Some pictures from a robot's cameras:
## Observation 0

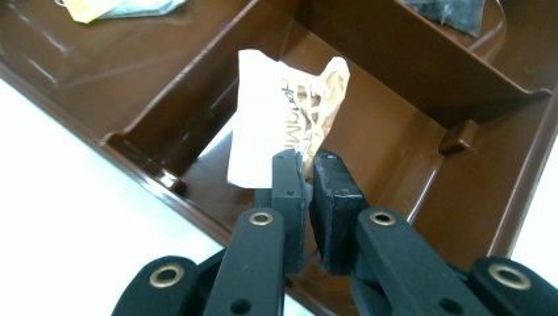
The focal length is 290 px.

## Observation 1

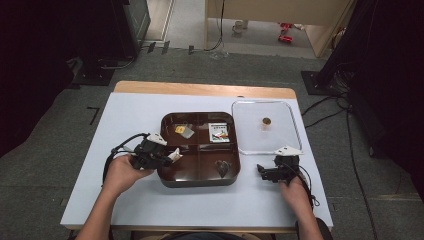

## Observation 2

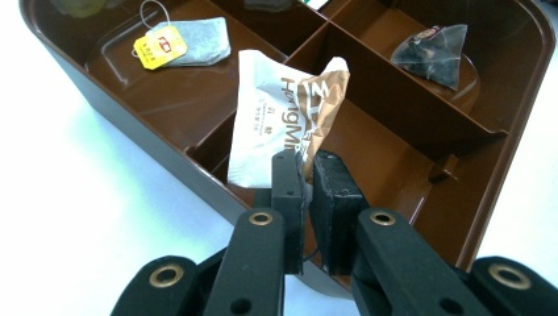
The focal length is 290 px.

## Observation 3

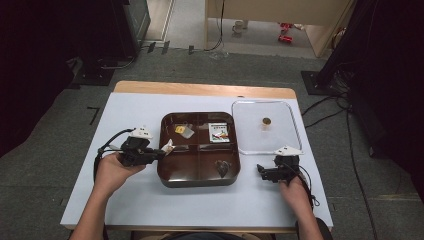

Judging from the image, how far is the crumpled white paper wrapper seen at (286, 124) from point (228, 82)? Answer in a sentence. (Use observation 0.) It's about 56 mm.
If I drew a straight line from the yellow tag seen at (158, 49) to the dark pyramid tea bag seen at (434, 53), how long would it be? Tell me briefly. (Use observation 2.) About 207 mm, straight-line.
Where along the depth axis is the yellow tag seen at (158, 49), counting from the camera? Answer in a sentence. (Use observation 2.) I'd say 196 mm.
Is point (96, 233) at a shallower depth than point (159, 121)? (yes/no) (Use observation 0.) No
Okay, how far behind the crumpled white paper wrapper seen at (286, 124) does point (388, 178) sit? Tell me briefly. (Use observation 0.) Roughly 54 mm farther from the camera.
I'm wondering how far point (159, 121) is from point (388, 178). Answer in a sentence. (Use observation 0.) It's about 119 mm.
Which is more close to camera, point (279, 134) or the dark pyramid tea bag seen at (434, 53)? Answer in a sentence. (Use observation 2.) The nearer one is point (279, 134).
